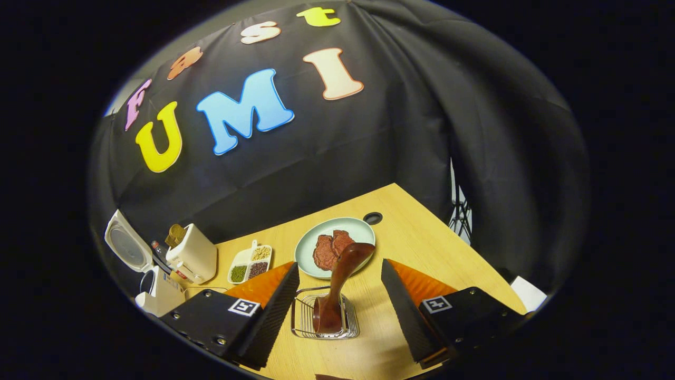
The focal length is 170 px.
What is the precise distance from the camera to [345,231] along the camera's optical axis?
1.398ft

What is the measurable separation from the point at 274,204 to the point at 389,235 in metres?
0.479

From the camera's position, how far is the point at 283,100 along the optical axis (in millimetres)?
516

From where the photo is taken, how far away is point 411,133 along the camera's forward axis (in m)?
0.583

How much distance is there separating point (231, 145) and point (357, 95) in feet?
1.740

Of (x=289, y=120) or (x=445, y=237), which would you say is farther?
(x=289, y=120)

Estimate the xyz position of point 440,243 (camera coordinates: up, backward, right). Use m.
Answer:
(-0.118, -0.295, 0.210)

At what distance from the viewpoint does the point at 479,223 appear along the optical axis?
49.3cm

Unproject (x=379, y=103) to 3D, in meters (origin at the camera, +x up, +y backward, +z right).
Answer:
(0.399, -0.560, 0.156)

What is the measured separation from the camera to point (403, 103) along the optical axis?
1.786ft

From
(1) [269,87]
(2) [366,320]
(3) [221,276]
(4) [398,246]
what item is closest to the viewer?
(2) [366,320]

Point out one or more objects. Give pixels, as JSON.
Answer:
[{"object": "chopstick holder", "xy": [352, 326]}, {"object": "wooden spoon", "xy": [337, 285]}]

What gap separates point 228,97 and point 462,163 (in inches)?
36.98

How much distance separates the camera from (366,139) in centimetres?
61.2

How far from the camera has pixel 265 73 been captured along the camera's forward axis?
448mm

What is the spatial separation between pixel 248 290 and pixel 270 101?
657mm

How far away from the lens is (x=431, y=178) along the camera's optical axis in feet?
2.049

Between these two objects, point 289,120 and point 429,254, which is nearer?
point 429,254
